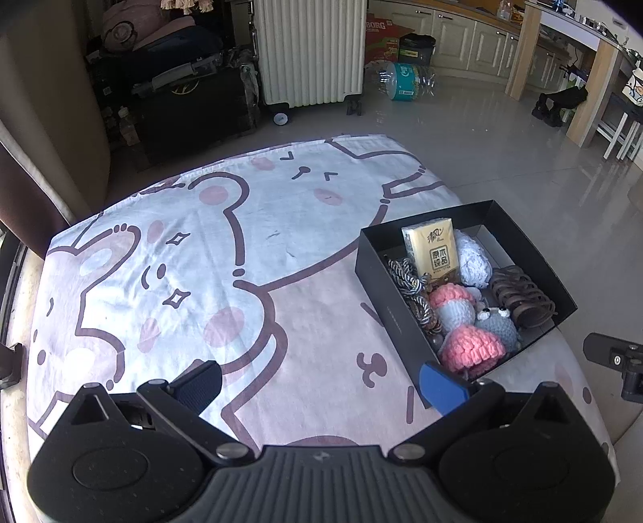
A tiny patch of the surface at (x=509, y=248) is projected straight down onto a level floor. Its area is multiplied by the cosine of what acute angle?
89 deg
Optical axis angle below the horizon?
52 deg
